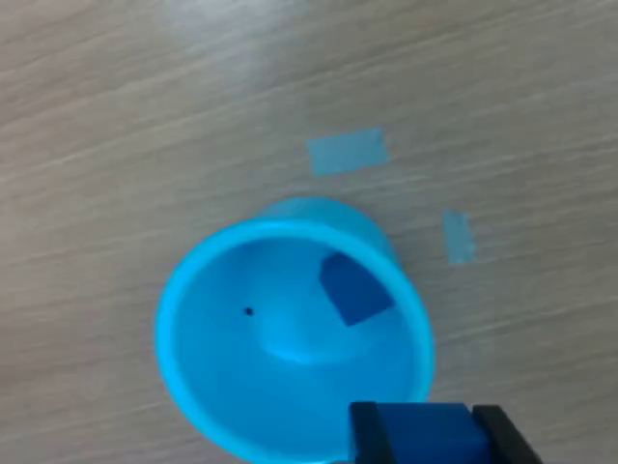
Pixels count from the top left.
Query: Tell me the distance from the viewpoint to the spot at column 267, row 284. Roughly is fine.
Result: The spot at column 267, row 284 has a depth from the camera of 28 cm.
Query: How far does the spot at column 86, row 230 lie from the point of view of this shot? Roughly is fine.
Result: The spot at column 86, row 230 appears at a camera distance of 29 cm.
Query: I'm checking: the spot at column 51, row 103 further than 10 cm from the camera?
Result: yes
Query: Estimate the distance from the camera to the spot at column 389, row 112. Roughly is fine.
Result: The camera is separated from the spot at column 389, row 112 by 25 cm.
